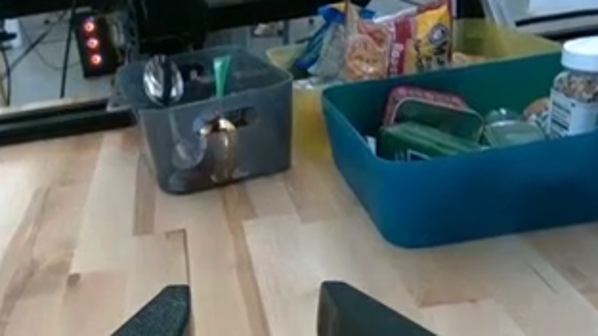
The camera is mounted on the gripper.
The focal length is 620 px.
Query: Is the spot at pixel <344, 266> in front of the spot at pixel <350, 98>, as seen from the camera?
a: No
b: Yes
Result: b
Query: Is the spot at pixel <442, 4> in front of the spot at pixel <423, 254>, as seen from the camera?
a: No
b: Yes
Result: a
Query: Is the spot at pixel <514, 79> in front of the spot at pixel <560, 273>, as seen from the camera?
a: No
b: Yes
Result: a
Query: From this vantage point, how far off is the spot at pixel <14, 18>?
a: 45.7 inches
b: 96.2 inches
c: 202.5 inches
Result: a
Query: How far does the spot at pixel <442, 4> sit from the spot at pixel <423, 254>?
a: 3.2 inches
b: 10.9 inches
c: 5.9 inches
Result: b
